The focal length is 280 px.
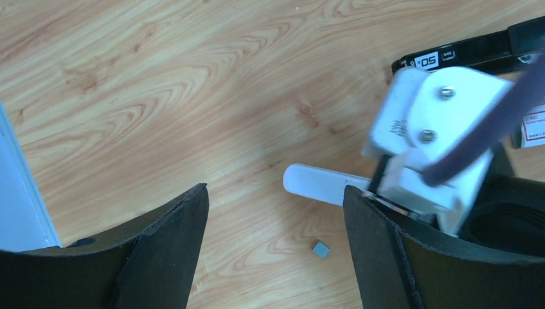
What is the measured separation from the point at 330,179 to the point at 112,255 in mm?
210

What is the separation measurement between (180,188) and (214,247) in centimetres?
7.6

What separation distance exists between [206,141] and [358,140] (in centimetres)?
16.6

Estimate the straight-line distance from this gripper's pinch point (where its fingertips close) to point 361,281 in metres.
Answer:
0.061

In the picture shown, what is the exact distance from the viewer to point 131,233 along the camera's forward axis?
0.081 m

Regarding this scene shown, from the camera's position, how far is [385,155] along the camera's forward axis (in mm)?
109

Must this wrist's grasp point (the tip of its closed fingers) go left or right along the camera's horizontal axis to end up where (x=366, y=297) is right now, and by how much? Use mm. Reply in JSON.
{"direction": "right", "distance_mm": 37}

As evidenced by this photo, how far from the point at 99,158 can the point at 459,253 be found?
0.357 m

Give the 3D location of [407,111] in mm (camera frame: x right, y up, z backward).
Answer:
(51, 18, -109)

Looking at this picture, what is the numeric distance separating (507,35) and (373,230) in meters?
0.244

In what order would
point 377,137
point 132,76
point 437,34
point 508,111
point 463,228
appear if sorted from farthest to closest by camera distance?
point 132,76 → point 437,34 → point 463,228 → point 377,137 → point 508,111

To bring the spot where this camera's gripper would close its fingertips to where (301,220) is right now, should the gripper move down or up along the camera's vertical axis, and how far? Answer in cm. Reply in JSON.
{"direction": "down", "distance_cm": 5.1}

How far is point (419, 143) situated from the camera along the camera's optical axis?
0.343 feet

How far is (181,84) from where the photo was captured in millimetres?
311

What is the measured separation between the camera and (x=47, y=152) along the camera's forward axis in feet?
1.062

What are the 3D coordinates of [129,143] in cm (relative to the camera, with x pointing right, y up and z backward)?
(-16.9, 1.5, -31.6)

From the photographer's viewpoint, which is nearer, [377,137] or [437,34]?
[377,137]

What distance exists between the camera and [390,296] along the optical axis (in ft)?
0.285

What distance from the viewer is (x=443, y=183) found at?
91 mm

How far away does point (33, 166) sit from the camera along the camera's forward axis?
32.5 centimetres

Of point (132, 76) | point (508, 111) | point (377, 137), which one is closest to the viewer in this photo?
point (508, 111)

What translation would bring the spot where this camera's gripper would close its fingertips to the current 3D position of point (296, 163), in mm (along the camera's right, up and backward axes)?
(22, 11, -152)

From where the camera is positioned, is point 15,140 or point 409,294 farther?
point 15,140

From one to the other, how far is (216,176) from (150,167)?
3.05 inches

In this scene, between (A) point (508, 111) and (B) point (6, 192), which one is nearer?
(A) point (508, 111)

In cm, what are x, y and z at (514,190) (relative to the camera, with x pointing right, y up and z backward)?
(12.3, -1.7, -14.3)

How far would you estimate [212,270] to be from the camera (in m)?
0.308
